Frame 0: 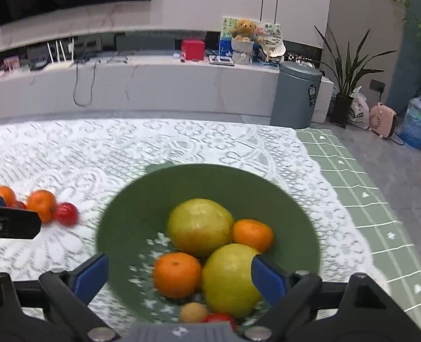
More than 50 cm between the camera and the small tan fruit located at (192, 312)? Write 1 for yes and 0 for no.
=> 0
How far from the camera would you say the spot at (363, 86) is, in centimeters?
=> 184.4 cm
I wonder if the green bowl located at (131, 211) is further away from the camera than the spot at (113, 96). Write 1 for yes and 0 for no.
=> 0
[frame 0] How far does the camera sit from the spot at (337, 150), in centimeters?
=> 54.6 cm
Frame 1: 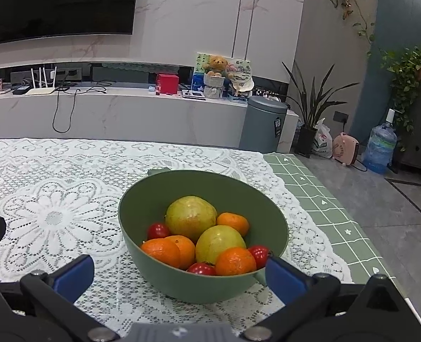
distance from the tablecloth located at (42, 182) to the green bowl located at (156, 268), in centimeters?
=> 33.6 cm
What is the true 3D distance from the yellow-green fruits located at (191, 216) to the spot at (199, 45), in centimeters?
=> 167.0 cm
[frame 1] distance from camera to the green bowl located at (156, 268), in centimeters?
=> 22.3 cm
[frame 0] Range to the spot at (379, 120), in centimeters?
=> 171.4 cm
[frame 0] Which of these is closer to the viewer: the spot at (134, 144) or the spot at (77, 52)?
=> the spot at (134, 144)
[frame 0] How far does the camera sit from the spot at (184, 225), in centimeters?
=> 26.0 cm
